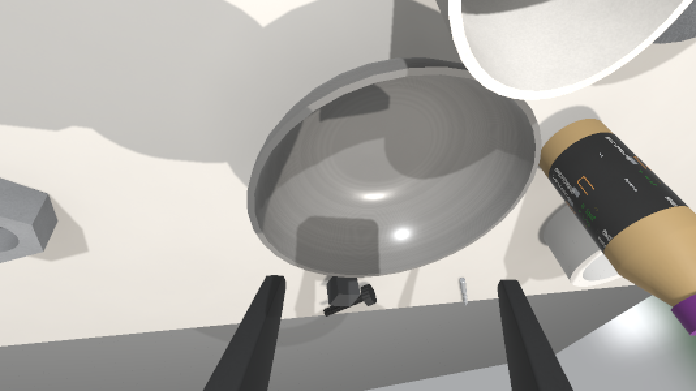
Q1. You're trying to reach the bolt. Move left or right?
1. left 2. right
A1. 1.

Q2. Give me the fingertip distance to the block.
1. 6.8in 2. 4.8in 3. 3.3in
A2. 1.

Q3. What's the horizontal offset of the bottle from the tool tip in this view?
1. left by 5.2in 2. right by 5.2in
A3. 2.

